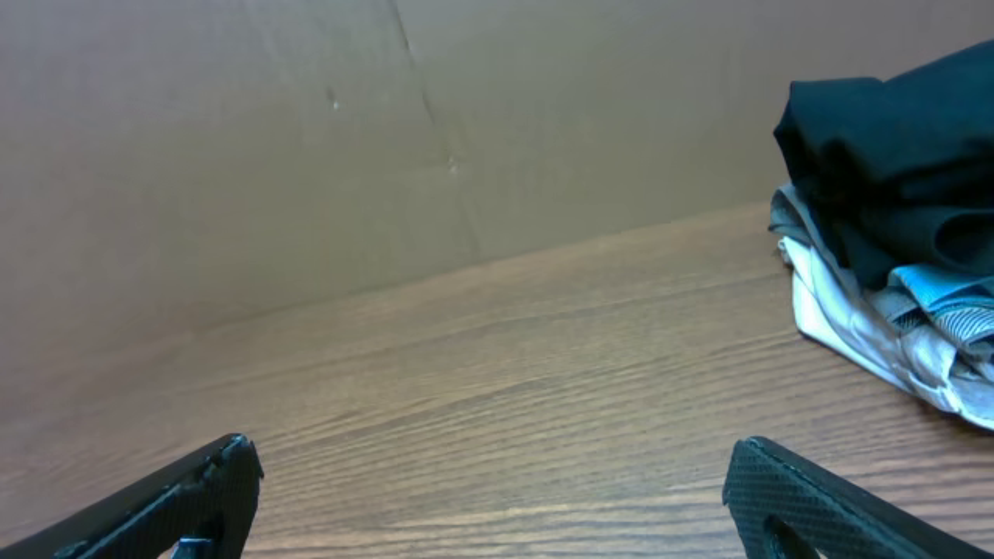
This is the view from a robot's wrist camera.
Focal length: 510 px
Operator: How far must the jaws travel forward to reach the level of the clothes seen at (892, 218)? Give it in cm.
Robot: Ignoring sideways offset, the clothes seen at (892, 218) is ahead of the fingertips along the gripper's pointing direction by 17.6 cm.
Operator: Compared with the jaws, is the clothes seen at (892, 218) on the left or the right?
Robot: Relative to the end effector, the clothes seen at (892, 218) falls on the right.
